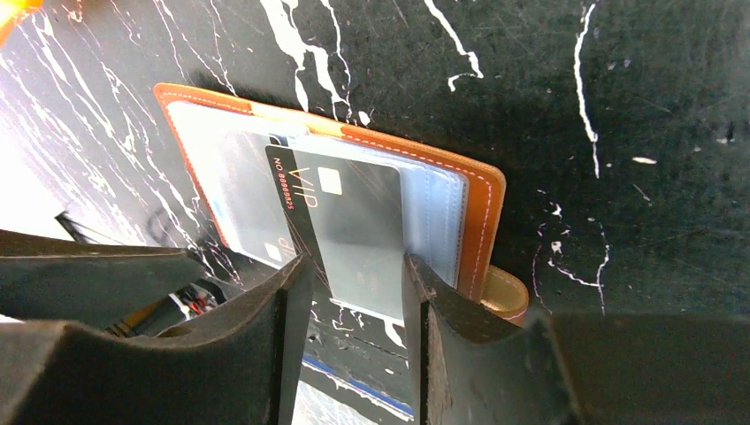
The black card seen at x=340, y=194 appears at a camera distance of one hundred forty-three millimetres.
The left/right gap between the gripper fingers and the black card seen at x=340, y=194 measures five millimetres left.
